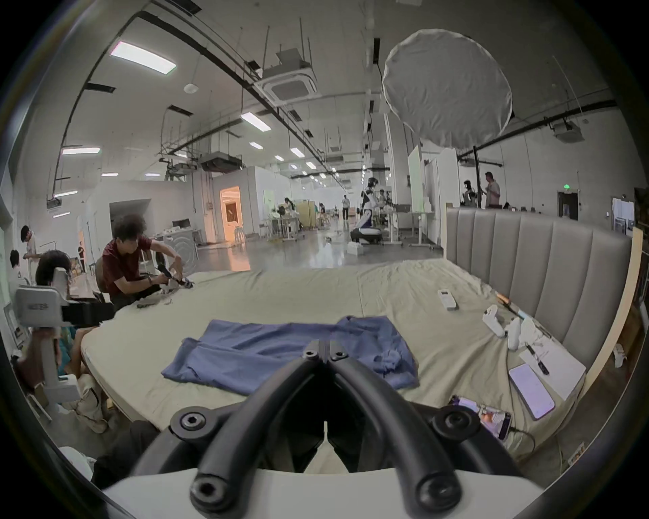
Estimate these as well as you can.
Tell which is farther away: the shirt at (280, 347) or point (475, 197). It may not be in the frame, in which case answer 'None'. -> point (475, 197)
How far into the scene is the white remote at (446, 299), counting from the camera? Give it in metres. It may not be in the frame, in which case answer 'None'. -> 0.63 m
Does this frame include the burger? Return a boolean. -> false
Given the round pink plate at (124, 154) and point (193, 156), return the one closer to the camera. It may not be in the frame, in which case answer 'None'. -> None
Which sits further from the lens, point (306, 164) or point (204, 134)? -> point (306, 164)
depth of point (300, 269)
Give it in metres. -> 1.22 m
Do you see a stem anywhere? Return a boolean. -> false
